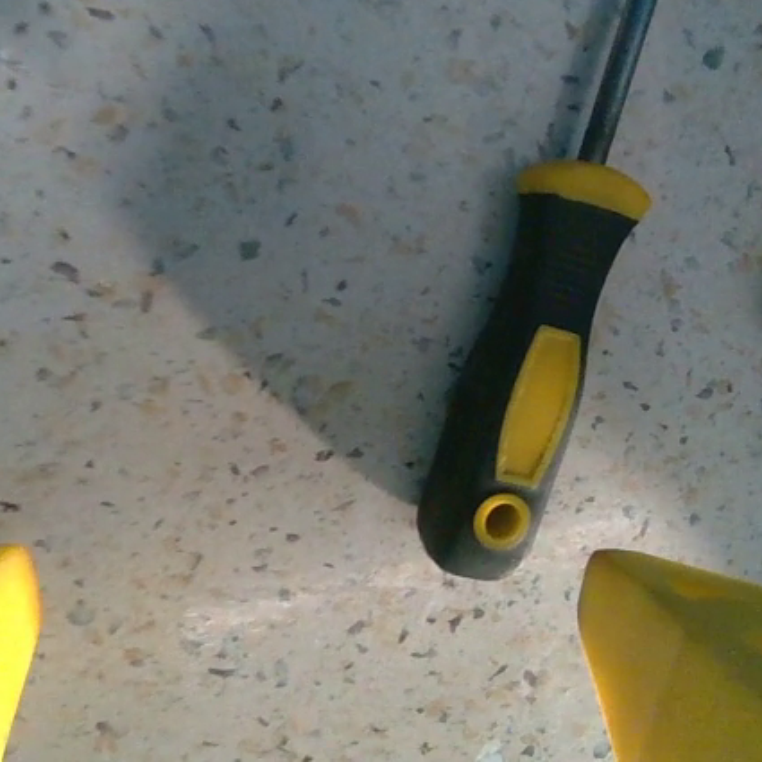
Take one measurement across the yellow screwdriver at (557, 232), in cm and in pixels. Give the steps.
Real span: about 1.4 cm
Edge pixels: (518, 219), (616, 253)
Span in the image = sqrt((616 - 518)^2 + (253 - 219)^2) = 104 px
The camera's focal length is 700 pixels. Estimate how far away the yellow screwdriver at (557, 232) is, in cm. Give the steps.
Distance = focal length * real span / span in the image = 700 * 1.4 / 104 = 9.4 cm
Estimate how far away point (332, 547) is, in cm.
11.0
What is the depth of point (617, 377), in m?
0.110
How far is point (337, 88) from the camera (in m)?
0.096
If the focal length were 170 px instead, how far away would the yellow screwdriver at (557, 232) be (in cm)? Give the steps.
Distance = focal length * real span / span in the image = 170 * 1.4 / 104 = 2.3 cm
